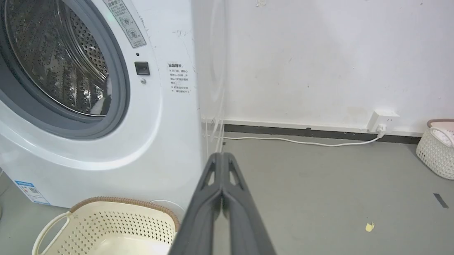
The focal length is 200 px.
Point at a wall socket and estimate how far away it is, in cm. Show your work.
Pixel: (384, 117)
Opposite edges: (369, 121), (397, 121)
Size in the image = 397 - 369 = 28 px
Actual size ≈ 11.1 cm
Depth = focal length · actual size / size in the image = 200 · 11.1 / 28 = 79.3 cm
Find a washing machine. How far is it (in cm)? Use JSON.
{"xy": [90, 79], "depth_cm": 58.4}
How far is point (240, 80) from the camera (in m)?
0.839
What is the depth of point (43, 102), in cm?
49.6
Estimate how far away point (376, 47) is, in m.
0.707
